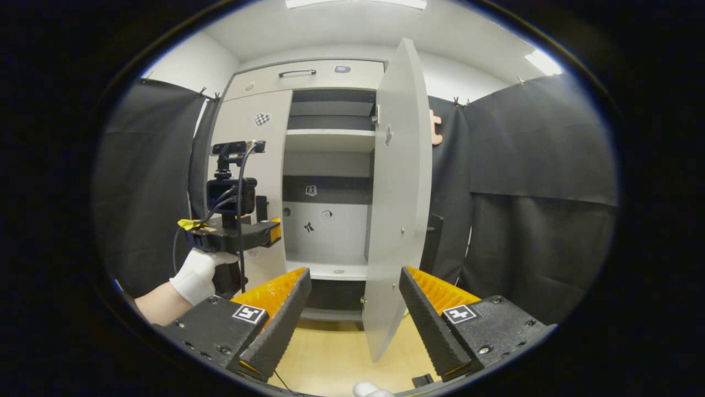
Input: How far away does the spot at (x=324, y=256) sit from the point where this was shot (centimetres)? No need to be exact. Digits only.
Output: 76
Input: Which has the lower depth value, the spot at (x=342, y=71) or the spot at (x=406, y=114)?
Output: spot at (x=406, y=114)
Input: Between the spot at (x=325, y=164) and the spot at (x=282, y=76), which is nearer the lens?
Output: spot at (x=282, y=76)
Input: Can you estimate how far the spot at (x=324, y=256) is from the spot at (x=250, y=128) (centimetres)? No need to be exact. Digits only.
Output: 65
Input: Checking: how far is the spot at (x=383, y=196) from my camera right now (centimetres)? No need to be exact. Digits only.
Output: 33
